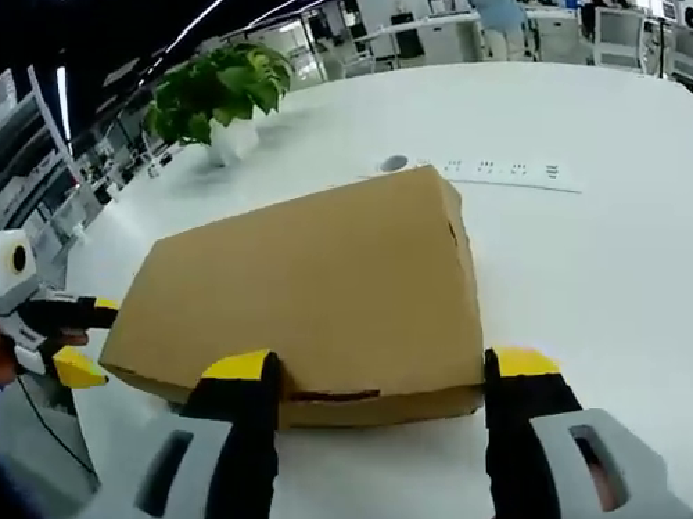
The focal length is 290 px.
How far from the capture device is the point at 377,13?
379.5cm

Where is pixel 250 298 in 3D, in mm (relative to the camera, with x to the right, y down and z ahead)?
(-55, 23, 160)

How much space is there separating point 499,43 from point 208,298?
2695 mm

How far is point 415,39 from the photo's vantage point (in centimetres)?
328.2

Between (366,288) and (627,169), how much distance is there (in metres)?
0.360

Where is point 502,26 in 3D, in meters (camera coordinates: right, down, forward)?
(1.206, -1.845, 1.521)

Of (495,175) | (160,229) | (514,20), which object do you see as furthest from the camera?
(514,20)

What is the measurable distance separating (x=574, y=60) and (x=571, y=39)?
0.199 meters

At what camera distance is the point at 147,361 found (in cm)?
15.7

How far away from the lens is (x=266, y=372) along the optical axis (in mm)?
102

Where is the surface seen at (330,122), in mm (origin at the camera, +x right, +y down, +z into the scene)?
(-42, -308, 608)

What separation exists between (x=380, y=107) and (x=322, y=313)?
57.2 cm

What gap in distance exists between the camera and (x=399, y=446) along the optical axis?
0.163m

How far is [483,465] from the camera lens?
0.133 meters

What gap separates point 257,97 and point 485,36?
241.5 centimetres

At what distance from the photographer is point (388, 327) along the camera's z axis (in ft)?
0.390

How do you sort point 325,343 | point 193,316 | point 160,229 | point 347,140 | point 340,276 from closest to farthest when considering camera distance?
point 325,343, point 340,276, point 193,316, point 347,140, point 160,229

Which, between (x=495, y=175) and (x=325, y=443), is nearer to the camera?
(x=325, y=443)

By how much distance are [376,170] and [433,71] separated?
0.533m

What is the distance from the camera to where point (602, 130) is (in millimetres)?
278

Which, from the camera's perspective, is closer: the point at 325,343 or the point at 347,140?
the point at 325,343

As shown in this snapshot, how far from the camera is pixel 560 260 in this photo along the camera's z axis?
201 mm

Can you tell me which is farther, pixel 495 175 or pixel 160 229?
pixel 160 229
